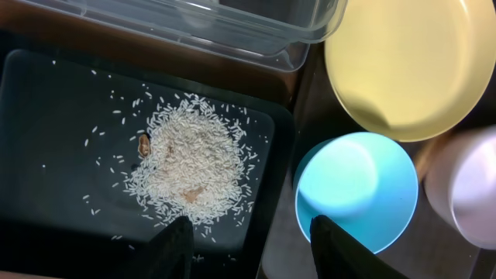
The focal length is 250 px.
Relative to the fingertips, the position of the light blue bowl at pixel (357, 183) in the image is higher.
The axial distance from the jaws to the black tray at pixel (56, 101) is 0.147 meters.
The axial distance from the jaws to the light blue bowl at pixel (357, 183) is 0.154 meters.
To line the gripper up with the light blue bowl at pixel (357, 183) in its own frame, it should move 0.117 meters right and 0.090 meters down.
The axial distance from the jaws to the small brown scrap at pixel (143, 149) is 0.140 meters.
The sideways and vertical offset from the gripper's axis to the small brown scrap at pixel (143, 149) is 0.101 meters left and 0.042 meters down.
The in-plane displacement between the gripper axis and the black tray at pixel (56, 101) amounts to 0.175 meters left and 0.005 meters up.
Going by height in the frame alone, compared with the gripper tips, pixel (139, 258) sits lower.
